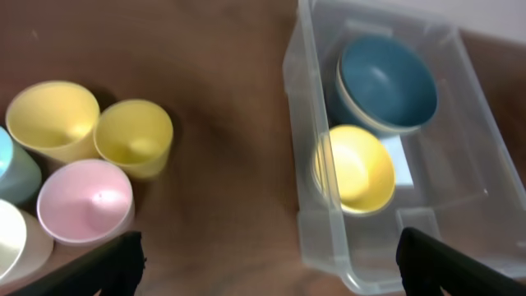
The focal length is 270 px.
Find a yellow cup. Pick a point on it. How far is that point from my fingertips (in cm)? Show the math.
Where the fingertips would meet: pixel (262, 242), depth ≈ 9.5 cm
Yellow cup: pixel (53, 111), depth ≈ 29.4 cm
Ahead = object depth − fingertip depth = 29.4 − 9.5 = 19.9 cm
Right of the fingertips ≈ -23.4 cm
Down from the fingertips ≈ -7.5 cm
Total distance = √(ahead² + right² + down²) = √(19.9² + (-23.4)² + (-7.5)²) = 31.6 cm
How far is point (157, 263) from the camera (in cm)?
31.4
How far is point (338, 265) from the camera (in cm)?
23.7
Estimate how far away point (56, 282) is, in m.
0.064
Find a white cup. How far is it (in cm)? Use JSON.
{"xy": [26, 242], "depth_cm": 22.3}
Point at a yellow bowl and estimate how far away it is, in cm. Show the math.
Location: (364, 168)
Edges: (357, 126), (372, 212)
Span in the image = √((372 − 357)² + (212 − 126)²) = 87 px
True span ≈ 11.9 cm
Depth = focal length × true span / span in the image = 270 × 11.9 / 87 = 36.9 cm
